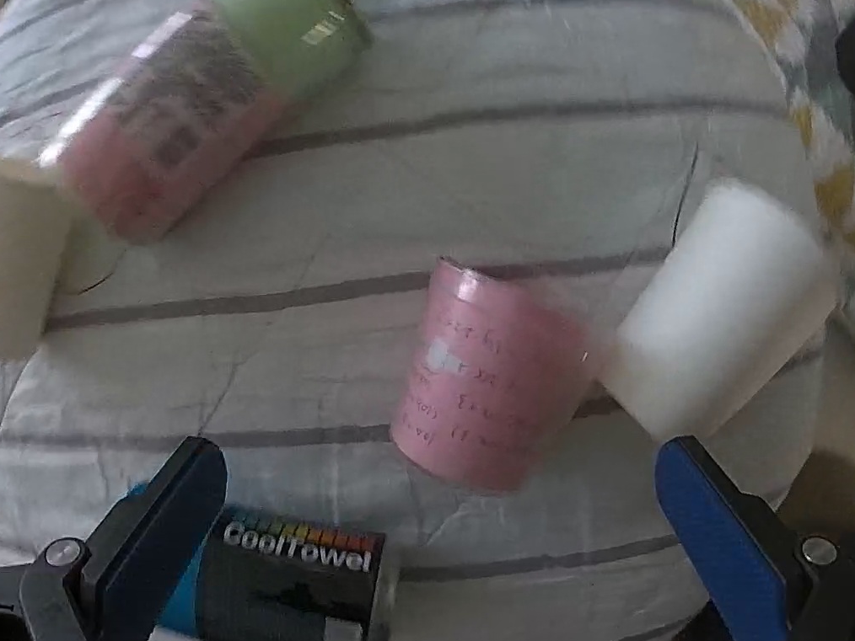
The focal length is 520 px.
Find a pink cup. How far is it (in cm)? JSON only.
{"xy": [502, 370], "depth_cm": 15.5}
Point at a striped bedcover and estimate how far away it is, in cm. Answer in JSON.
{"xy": [549, 100], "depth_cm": 21.3}
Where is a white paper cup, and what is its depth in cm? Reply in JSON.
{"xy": [745, 286], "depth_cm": 14.8}
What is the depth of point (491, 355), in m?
0.155
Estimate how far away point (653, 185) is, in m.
0.210
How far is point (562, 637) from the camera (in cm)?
20.1
